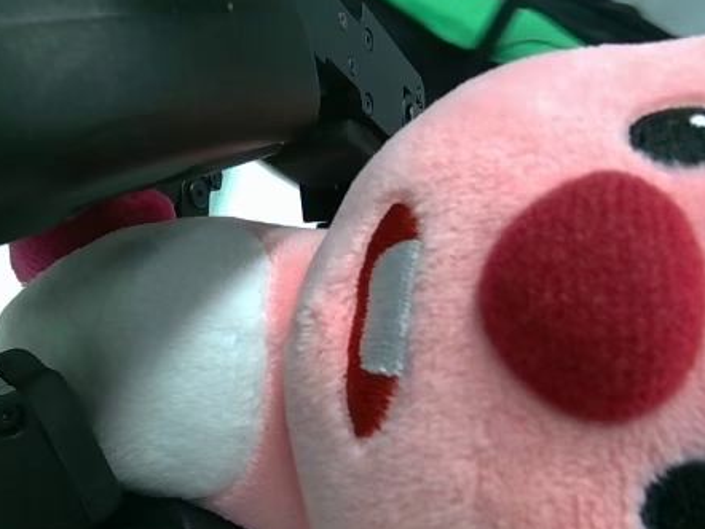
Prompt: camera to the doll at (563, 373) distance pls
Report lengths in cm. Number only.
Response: 6.6

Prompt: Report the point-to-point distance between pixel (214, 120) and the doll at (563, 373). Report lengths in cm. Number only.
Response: 4.8

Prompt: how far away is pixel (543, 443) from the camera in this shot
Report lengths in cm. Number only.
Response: 6.6

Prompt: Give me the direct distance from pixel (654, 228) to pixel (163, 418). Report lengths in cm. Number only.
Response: 6.6

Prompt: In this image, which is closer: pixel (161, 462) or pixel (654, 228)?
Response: pixel (654, 228)

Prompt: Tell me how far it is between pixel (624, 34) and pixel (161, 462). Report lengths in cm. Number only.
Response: 98.5

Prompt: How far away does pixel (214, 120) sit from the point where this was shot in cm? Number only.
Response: 7.5

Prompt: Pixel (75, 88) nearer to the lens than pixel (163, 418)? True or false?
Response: True.

